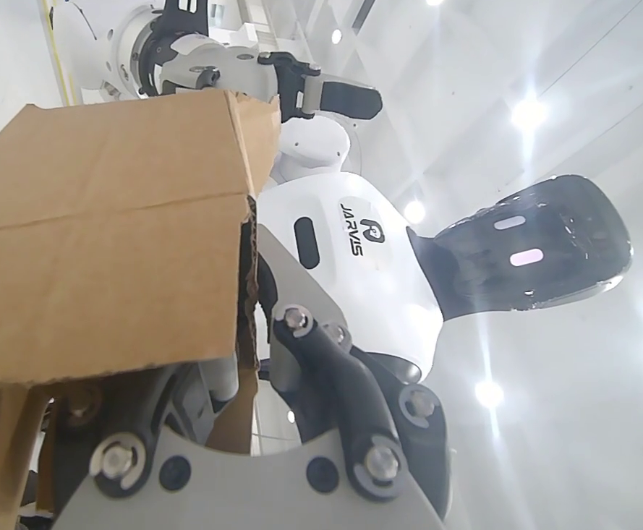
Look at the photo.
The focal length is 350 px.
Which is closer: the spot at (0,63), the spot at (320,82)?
The spot at (320,82)

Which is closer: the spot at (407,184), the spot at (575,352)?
The spot at (575,352)

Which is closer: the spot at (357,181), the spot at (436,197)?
The spot at (357,181)

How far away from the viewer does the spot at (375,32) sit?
16.5 feet

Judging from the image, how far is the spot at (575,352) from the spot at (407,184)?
8.5 feet

